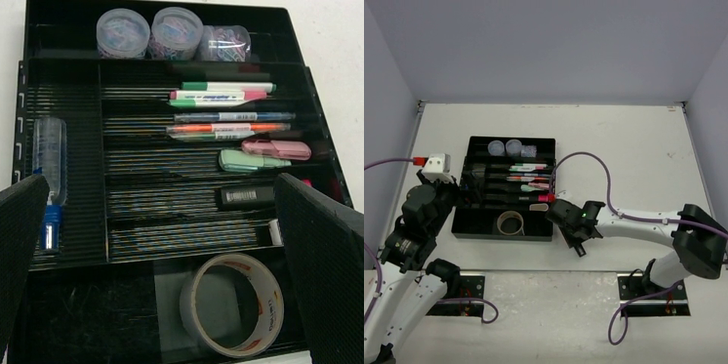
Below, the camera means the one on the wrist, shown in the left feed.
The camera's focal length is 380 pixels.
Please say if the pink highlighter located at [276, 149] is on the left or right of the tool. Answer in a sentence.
In this image, the pink highlighter located at [276, 149] sits on the gripper's right.
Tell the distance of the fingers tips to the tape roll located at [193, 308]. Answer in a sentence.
The separation between the fingertips and the tape roll located at [193, 308] measures 21.1 cm.
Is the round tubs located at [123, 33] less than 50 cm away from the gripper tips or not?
Yep
